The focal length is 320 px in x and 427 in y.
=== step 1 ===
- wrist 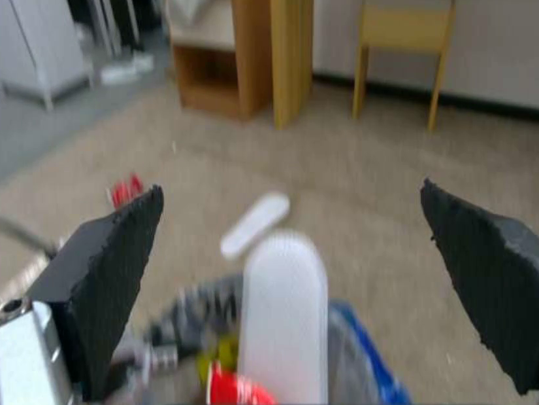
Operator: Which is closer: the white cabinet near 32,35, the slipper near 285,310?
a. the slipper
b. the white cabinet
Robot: a
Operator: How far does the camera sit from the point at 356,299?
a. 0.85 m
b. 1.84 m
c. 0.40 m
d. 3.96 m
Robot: a
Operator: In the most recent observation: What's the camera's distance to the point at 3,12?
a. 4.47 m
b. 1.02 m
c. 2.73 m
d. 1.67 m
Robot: d
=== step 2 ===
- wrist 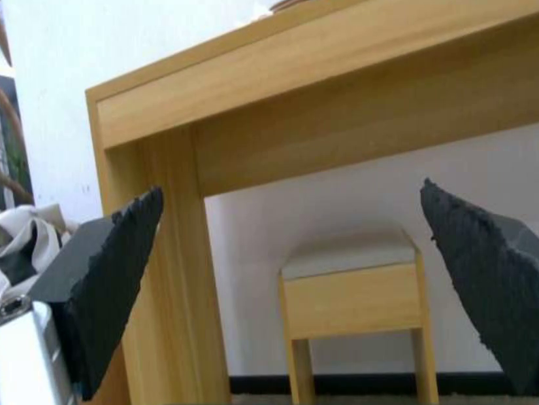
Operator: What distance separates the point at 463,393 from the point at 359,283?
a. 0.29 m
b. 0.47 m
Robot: b
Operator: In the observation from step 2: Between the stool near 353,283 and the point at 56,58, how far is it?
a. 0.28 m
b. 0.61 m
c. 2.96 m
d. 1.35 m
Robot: d
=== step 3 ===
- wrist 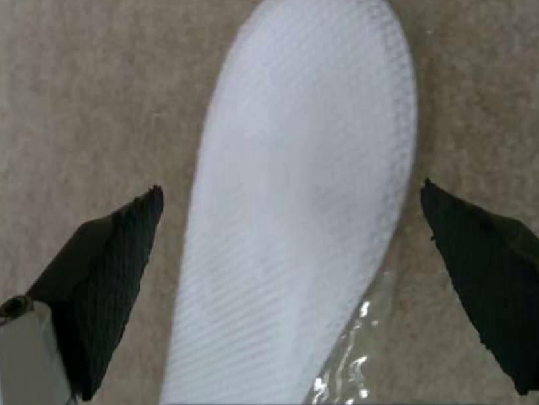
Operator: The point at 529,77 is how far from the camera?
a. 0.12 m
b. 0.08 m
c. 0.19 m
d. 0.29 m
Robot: a
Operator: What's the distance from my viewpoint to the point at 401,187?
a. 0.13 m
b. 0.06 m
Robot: a
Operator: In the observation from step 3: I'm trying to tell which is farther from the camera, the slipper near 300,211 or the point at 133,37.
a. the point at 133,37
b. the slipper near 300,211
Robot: a
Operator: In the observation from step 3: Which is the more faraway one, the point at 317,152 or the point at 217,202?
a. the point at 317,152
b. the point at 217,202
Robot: b
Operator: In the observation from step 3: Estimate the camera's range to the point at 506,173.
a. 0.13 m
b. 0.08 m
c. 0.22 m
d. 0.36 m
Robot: a
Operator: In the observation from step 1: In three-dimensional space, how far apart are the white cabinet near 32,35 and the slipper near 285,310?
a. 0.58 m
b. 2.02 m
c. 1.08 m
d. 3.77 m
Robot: b
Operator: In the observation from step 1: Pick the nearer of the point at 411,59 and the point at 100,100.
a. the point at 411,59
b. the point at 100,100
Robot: a
